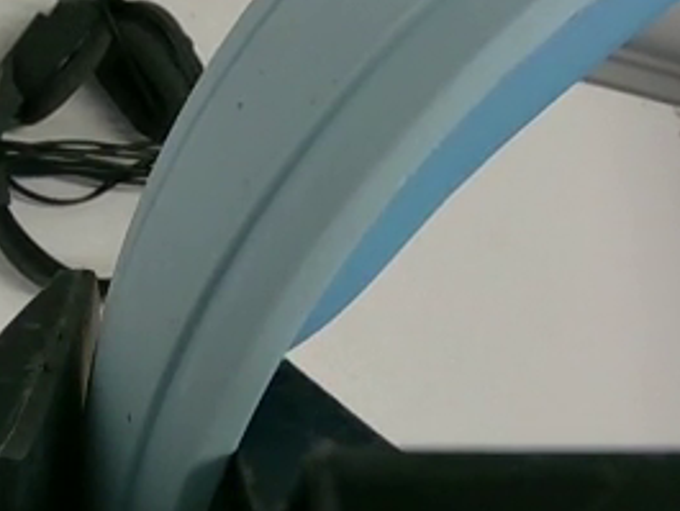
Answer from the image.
How far away does the spot at pixel column 550, row 399 sit from the point where this was shot? Give it in inches. No need to be exact. Write numbers in words.
thirty-one inches
Looking at this photo, is the spot at pixel column 568, row 170 farther from the camera than the spot at pixel column 19, row 1?
yes
What's the camera depth reading for the spot at pixel column 1, row 424? Give it in inches. No need to be exact. Write numbers in words.
three inches
Say the depth of the spot at pixel column 452, row 409. Give it in inches. No need to be exact. Write numbers in words.
twenty-nine inches
Is the spot at pixel column 57, row 78 less than 10 inches from the camera?
no
Depth reading at the spot at pixel column 650, row 417? Give it in inches. No need to be exact. Write numbers in words.
thirty-three inches
How far off is the spot at pixel column 1, row 424 from the spot at pixel column 650, row 417? Give it in inches. No need to be exact. Write numbers in words.
thirty-two inches
